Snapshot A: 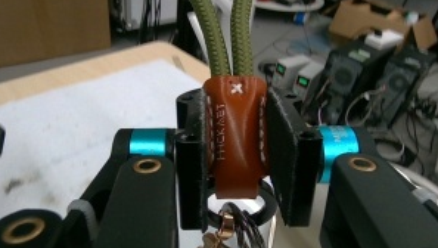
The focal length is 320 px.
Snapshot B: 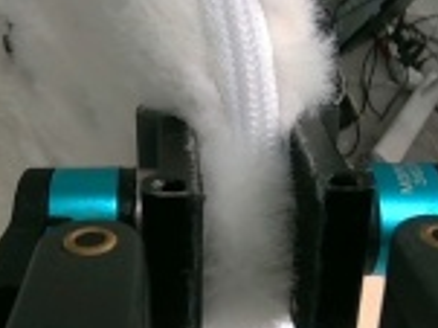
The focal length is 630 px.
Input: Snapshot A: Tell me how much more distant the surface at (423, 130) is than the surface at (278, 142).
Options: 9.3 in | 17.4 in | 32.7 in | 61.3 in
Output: 61.3 in
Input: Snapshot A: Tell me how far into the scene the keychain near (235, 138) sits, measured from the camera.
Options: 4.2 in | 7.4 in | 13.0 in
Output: 4.2 in
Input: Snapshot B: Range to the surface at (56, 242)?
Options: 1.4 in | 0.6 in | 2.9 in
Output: 2.9 in
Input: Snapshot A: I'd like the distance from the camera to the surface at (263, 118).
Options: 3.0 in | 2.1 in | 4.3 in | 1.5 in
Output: 4.3 in
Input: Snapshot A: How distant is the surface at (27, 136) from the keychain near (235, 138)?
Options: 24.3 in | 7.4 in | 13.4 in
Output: 13.4 in
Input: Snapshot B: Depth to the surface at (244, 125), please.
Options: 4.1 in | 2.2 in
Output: 4.1 in
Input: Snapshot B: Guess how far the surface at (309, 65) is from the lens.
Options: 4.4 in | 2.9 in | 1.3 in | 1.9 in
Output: 4.4 in
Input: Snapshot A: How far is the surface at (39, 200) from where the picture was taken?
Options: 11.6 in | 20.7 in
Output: 11.6 in
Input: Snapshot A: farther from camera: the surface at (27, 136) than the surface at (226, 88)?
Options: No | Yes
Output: Yes
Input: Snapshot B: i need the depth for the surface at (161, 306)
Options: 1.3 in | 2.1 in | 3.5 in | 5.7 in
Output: 3.5 in
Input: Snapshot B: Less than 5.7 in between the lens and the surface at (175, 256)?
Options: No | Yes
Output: Yes
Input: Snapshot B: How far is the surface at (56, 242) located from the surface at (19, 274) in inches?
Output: 0.3 in
